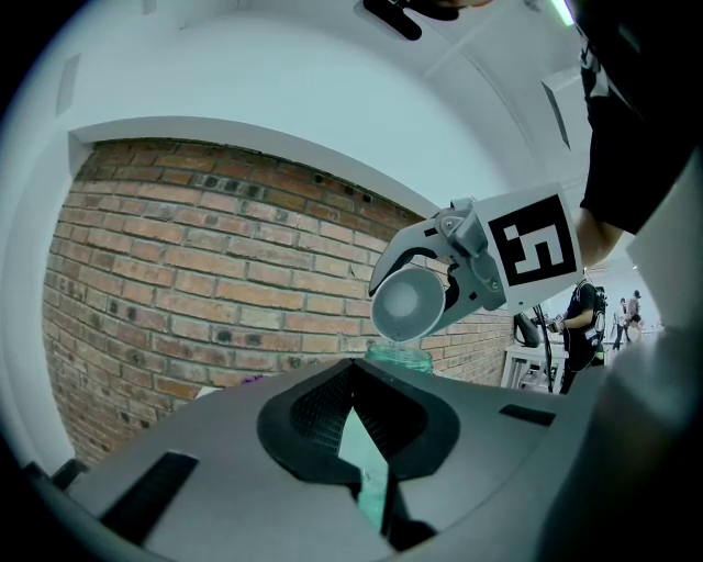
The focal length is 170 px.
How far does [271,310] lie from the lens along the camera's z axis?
16.45 inches

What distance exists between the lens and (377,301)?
15.9cm

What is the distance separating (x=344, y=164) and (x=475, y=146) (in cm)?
94.9

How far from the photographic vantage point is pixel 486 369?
946 millimetres

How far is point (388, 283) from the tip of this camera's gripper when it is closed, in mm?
76

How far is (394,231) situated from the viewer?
2.071 ft

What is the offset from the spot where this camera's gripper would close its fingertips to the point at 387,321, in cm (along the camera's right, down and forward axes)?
(2.9, -1.2, 5.2)

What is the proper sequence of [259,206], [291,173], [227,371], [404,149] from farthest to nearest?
[404,149]
[291,173]
[259,206]
[227,371]

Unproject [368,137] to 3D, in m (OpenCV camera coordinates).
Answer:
(0.059, -0.464, 0.443)

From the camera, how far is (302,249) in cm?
46.8

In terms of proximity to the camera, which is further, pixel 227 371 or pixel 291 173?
pixel 291 173

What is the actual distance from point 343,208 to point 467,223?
1.604 feet

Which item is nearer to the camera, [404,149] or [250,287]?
[250,287]

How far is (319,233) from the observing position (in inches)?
19.42

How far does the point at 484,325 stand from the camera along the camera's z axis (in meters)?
0.946

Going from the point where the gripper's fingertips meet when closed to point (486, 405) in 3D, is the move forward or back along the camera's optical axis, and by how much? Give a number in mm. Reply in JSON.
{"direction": "back", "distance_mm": 69}

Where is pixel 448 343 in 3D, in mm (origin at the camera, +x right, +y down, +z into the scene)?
(490, 315, 730)

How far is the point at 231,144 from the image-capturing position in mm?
339

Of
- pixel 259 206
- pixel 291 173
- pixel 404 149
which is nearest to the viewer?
pixel 259 206

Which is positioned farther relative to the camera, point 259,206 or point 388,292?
point 259,206

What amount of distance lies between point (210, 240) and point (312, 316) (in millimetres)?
349

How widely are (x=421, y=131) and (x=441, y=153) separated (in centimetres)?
14.0

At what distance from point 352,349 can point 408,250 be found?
425 millimetres

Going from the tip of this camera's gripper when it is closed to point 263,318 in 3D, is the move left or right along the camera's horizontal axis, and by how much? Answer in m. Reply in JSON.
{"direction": "left", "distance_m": 0.236}

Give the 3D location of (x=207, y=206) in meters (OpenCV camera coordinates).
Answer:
(-0.396, -0.203, 0.355)

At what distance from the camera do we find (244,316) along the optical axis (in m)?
0.381

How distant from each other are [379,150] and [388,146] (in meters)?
0.063
